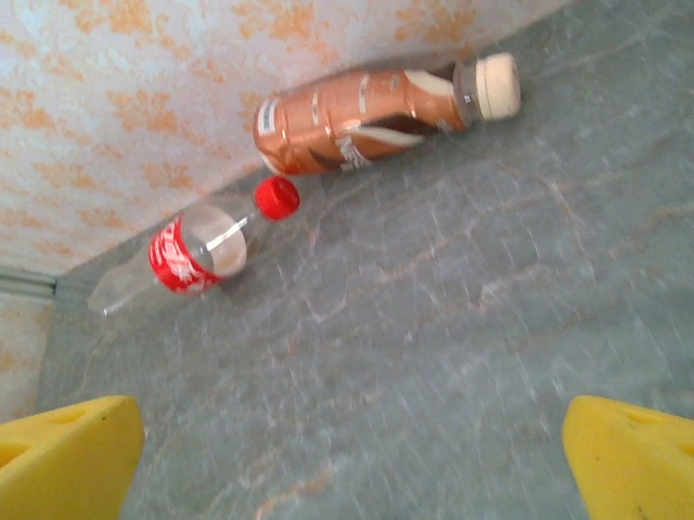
the cream cap at (x=499, y=87) maximum length: 32 mm.
the cream cap at (x=499, y=87) width (real): 21 mm.
